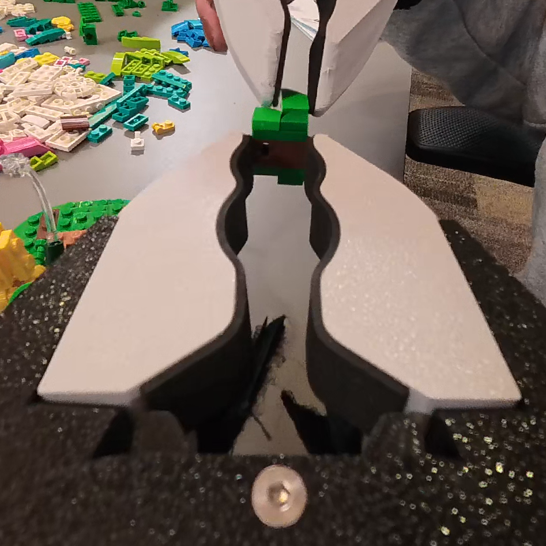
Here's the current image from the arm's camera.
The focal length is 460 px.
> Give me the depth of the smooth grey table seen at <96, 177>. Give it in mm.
262 mm.
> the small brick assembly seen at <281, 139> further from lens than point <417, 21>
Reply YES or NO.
NO.
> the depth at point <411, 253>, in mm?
87 mm.
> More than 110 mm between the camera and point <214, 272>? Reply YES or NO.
NO.
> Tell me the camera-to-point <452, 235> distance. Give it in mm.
91 mm.
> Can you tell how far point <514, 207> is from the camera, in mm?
1433 mm.
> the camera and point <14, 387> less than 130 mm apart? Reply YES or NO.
YES.
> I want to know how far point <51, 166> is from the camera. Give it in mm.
264 mm.
